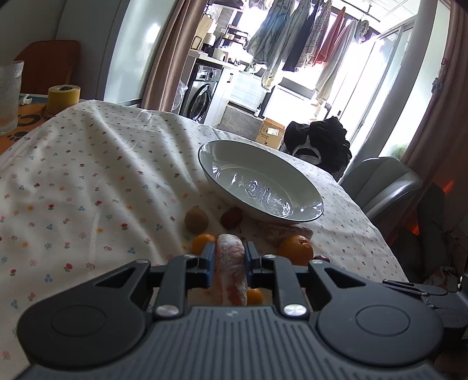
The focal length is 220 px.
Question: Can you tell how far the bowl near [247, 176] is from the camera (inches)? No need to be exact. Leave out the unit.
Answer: 14

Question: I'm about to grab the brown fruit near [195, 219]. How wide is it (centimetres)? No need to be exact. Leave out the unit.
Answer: 3

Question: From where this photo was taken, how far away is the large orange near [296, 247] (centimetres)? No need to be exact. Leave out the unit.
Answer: 22

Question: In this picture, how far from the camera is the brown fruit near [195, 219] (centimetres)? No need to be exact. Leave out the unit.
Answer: 22

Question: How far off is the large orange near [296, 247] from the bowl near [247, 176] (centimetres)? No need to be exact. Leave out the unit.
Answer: 17

